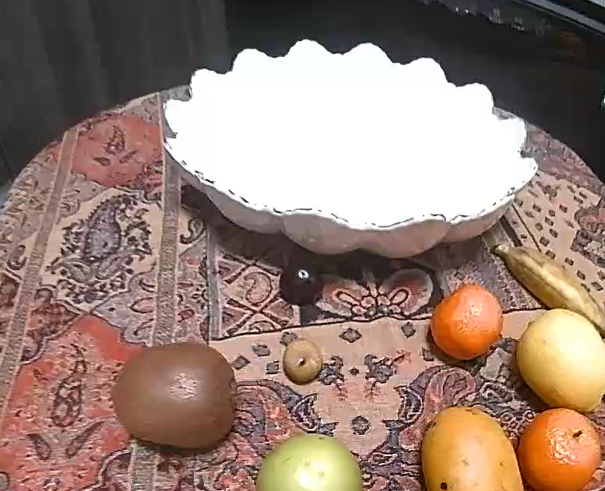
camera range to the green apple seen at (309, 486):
18.0 centimeters
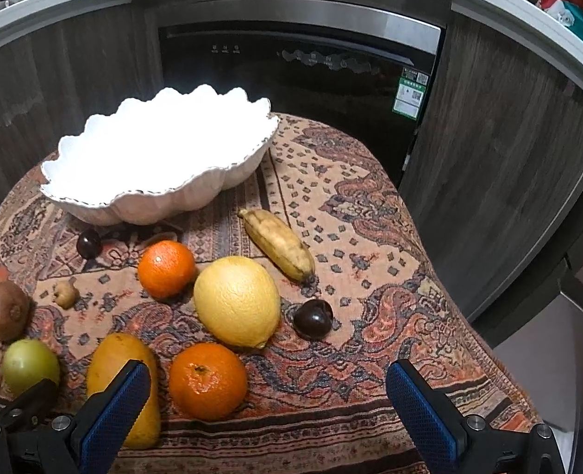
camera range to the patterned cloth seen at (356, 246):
26.4 centimeters
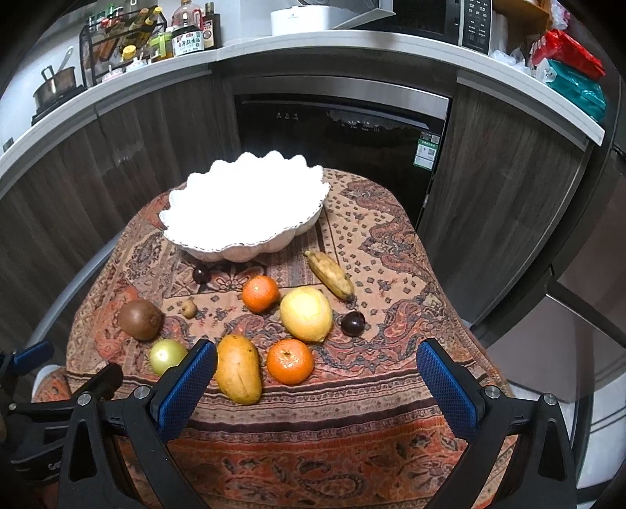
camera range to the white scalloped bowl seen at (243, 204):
44.3 centimeters
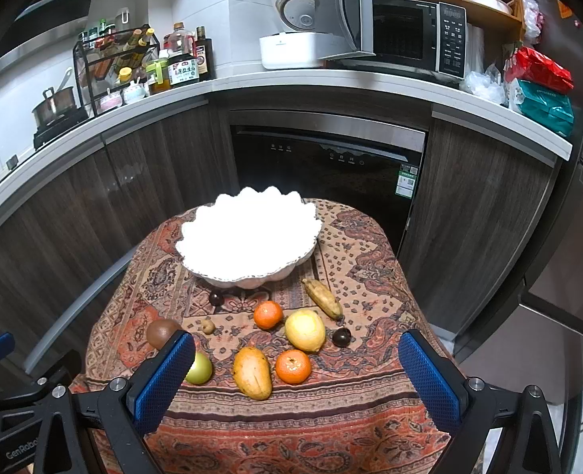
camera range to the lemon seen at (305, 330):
31.5 centimeters
